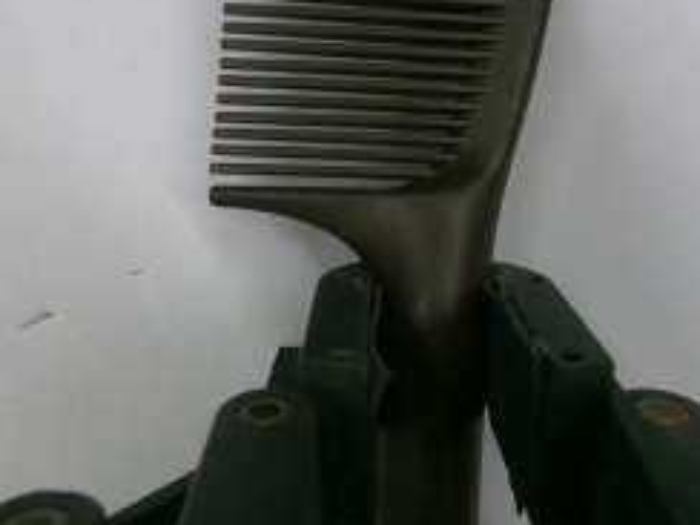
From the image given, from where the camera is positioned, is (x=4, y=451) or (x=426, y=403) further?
(x=4, y=451)

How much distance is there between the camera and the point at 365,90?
9.0cm

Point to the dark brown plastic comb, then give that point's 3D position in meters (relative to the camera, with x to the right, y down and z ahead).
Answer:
(403, 93), at (0.008, -0.024, 0.090)

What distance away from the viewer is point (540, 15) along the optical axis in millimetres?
90

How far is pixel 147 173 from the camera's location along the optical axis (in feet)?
0.360

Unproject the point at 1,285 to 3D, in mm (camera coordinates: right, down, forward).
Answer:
(-60, 4, 110)

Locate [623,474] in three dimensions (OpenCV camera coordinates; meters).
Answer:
(0.028, 0.022, 0.062)

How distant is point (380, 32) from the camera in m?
0.089

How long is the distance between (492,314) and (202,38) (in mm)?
67

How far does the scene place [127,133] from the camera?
0.109 meters

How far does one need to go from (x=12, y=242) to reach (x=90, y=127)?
24mm

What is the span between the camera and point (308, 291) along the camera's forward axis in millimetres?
112

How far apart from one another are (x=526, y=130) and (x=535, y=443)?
61 millimetres

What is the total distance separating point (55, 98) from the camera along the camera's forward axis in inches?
4.26

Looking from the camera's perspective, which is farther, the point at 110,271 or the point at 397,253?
the point at 110,271

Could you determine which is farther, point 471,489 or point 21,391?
point 21,391

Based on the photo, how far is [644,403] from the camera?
6.9 centimetres
